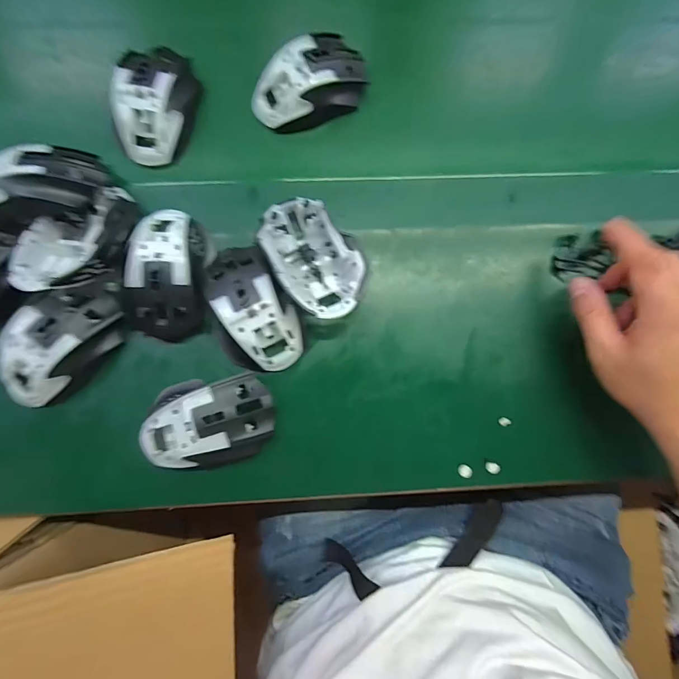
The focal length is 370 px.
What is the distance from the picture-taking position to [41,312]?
0.304 metres

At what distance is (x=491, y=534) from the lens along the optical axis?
38.7cm

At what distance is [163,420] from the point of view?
0.304 metres

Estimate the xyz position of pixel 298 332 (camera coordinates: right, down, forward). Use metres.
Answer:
(-0.037, -0.006, 0.335)

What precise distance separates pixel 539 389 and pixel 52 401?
445 millimetres

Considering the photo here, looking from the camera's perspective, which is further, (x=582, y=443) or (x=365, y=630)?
(x=582, y=443)

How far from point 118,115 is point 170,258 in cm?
15.1

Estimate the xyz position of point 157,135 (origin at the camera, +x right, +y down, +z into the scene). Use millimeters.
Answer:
(-171, -192, 344)

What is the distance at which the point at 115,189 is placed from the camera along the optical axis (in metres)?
0.327

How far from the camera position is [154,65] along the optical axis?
1.121 feet

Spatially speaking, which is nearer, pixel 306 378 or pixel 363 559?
pixel 306 378

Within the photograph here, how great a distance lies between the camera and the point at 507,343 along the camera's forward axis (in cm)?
35.2

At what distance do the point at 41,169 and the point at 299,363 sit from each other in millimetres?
268

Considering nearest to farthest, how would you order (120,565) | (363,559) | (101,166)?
(120,565)
(101,166)
(363,559)

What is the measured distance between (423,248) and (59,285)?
0.311 m

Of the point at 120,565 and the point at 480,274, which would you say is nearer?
the point at 120,565

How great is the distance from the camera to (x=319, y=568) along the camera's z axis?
410mm

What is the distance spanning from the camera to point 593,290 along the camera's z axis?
1.016 feet

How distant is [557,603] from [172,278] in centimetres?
46.3

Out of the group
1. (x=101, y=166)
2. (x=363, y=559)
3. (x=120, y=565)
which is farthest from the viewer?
(x=363, y=559)

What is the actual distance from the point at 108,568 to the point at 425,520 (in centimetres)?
29.8

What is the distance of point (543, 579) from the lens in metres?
0.362

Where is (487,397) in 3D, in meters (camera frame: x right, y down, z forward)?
(0.140, 0.055, 0.347)
